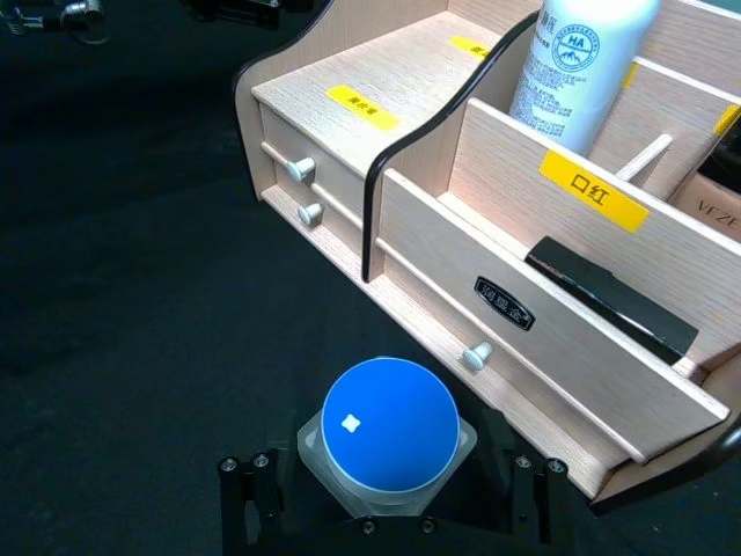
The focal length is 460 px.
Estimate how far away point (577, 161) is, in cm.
19.7
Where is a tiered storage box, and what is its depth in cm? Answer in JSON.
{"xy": [382, 197], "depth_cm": 22.2}
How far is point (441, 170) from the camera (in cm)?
25.0
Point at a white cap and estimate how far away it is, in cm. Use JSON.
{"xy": [585, 59], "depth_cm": 18.5}
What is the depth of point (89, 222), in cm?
30.7
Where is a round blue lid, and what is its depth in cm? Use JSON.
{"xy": [388, 428], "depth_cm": 17.8}
